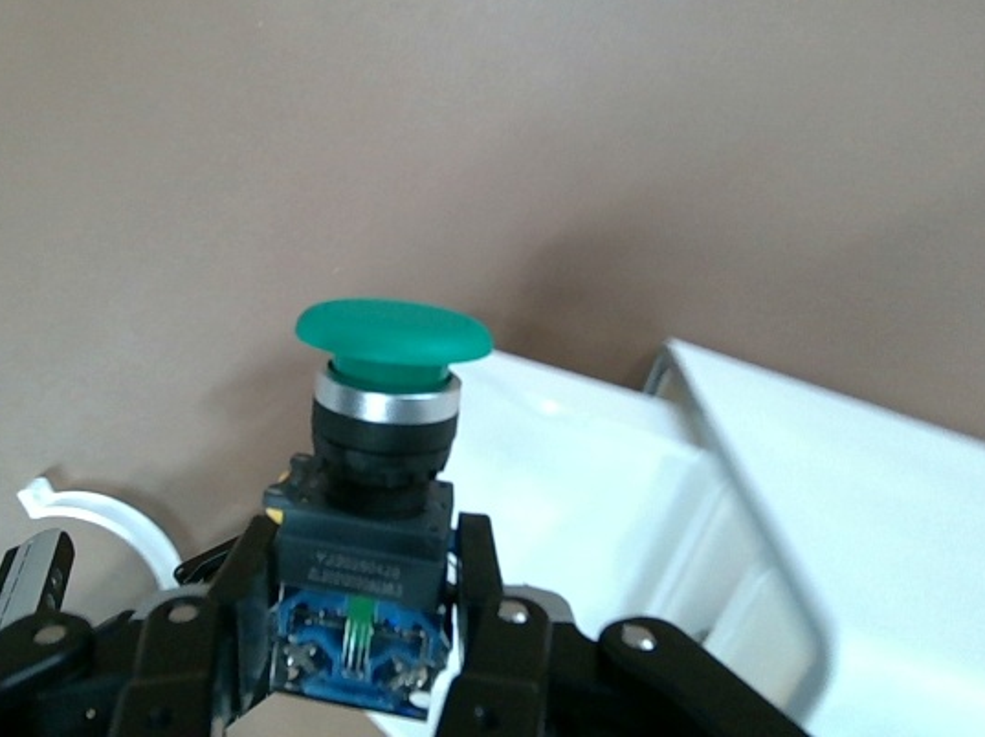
Q: What's the end-to-end length of the green-capped button? Reply in plain English.
A: around 3.6 cm
Q: I want to know how far the green-capped button is from the camera. Reply in plain English.
A: Estimated at 13.6 cm.
